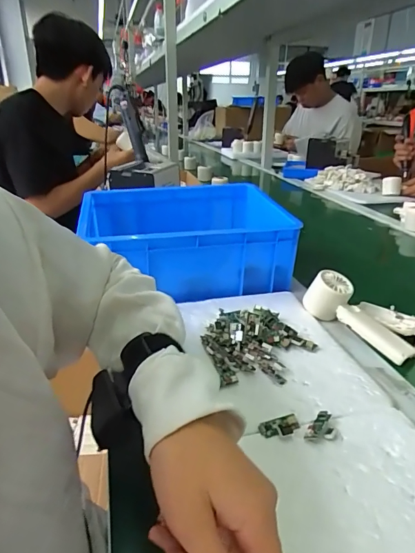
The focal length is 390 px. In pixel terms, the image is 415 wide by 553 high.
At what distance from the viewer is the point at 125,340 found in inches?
13.20

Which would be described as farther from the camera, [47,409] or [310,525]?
[310,525]

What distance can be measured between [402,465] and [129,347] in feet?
0.84

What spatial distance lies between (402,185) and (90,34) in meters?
1.04

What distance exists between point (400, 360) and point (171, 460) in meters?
0.35

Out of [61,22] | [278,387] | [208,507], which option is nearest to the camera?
[208,507]

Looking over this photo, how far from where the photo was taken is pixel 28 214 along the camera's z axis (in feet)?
0.94

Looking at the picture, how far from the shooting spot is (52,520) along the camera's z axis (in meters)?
0.27

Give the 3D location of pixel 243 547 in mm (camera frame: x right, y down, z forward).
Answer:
(21, 160, 232)

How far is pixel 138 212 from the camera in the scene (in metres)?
0.76

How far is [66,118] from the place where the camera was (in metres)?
1.18

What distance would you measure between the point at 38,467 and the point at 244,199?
0.61 meters

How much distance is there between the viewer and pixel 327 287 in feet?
1.82

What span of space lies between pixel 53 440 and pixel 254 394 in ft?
0.71

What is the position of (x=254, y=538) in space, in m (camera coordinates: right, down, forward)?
(0.027, 0.153, 0.230)

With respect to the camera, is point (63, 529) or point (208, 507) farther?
point (63, 529)

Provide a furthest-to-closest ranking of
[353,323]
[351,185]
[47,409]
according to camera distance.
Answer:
[351,185]
[353,323]
[47,409]

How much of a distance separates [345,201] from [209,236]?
849mm

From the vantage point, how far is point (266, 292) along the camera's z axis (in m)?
0.64

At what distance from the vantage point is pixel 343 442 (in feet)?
1.19

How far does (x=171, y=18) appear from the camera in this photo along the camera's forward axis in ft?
4.56

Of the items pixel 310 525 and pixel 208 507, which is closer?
pixel 208 507

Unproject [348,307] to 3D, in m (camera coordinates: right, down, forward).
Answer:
(0.198, 0.043, 0.553)
